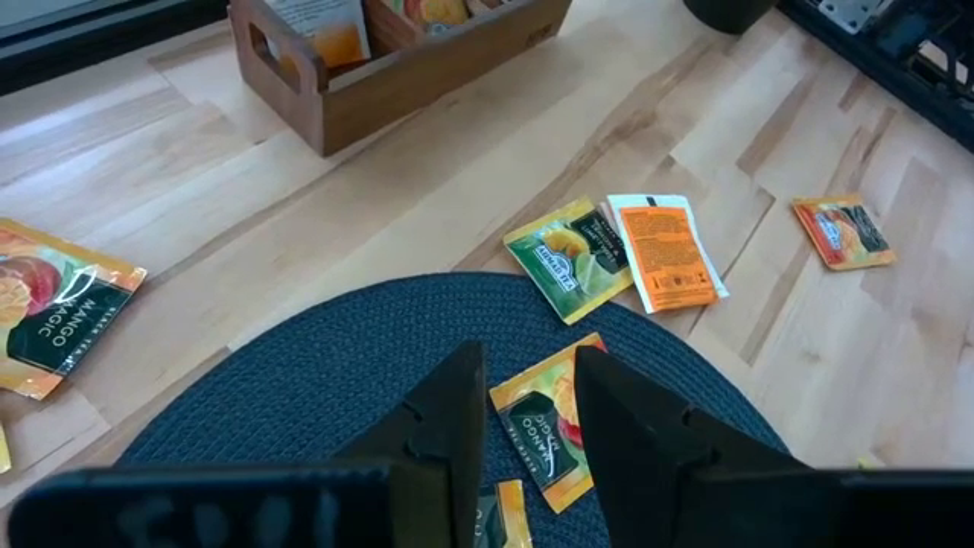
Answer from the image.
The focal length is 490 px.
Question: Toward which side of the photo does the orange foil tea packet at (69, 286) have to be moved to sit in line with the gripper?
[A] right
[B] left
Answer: [A]

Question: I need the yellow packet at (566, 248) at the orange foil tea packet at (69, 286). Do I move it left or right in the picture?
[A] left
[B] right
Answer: [A]

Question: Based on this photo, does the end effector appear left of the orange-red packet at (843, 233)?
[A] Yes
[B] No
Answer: [A]

